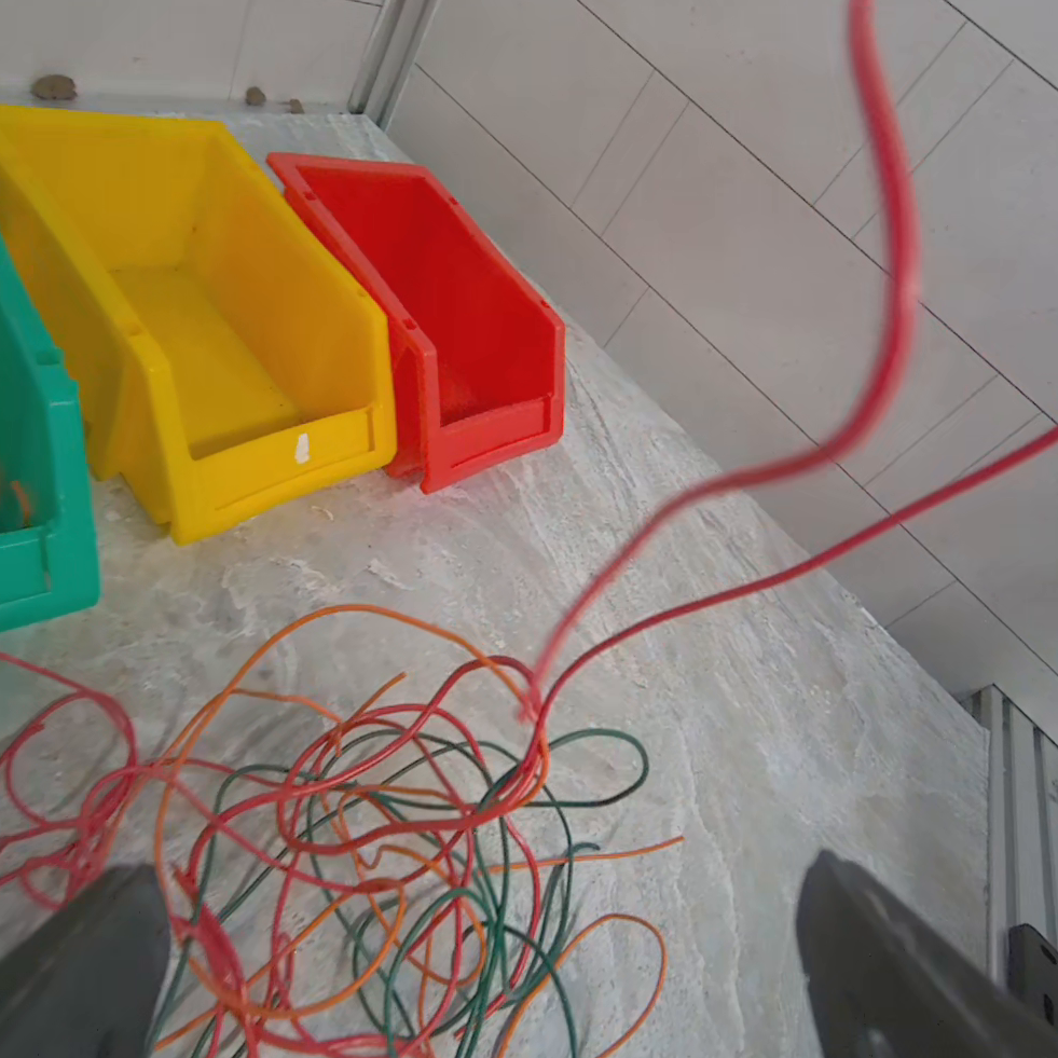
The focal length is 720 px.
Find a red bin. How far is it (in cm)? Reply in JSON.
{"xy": [466, 426], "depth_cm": 36.3}
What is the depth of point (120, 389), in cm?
26.8
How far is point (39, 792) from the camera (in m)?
0.22
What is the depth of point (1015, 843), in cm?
45.2
